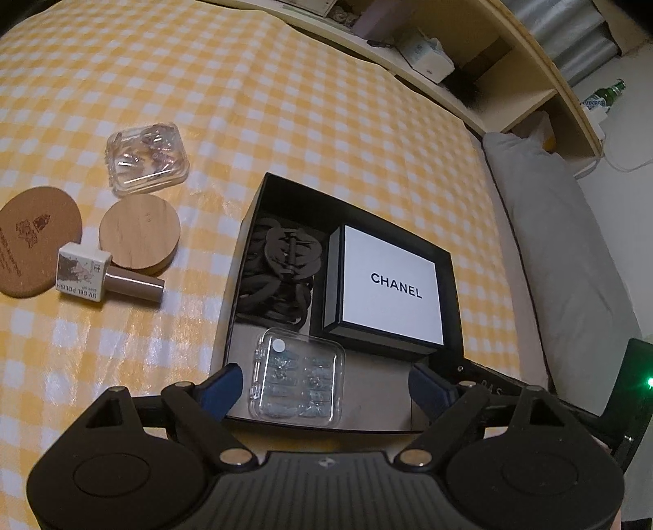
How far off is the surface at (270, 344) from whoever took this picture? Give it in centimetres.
approx. 23.1 cm

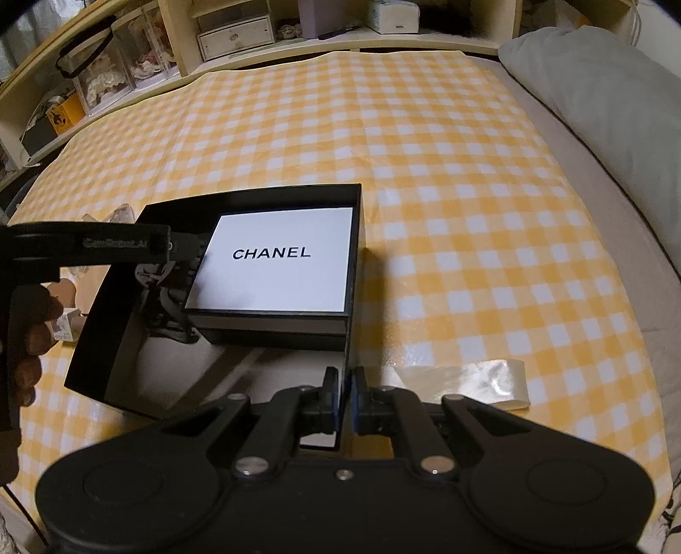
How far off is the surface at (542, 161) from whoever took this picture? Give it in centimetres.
approx. 31.0 cm

